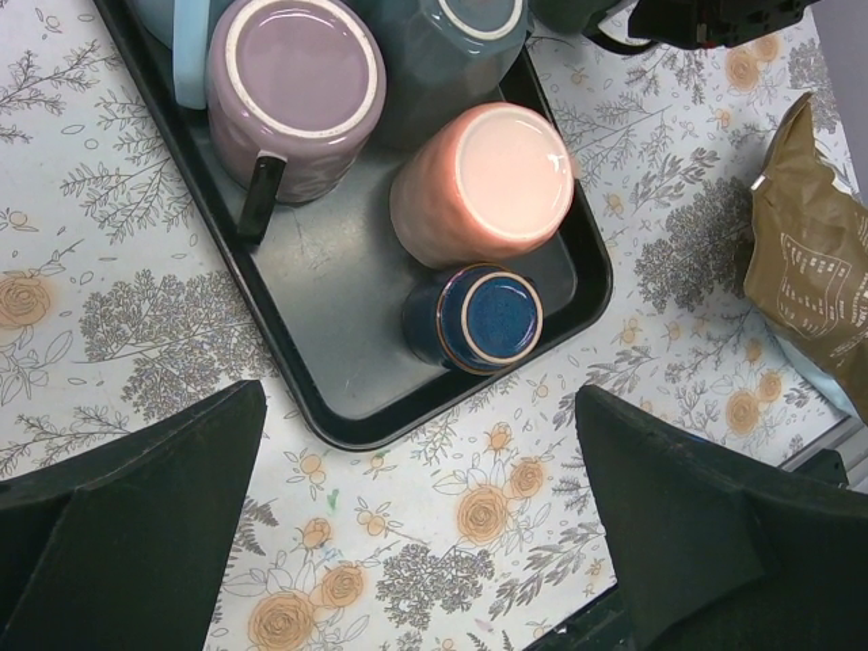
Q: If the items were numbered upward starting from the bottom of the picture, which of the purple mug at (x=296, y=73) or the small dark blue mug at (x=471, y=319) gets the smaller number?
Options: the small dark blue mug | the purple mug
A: the small dark blue mug
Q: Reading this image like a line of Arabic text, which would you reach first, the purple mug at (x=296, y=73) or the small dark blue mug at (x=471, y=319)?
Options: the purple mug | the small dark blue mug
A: the small dark blue mug
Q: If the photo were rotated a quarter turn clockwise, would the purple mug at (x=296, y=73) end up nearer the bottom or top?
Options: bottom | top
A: top
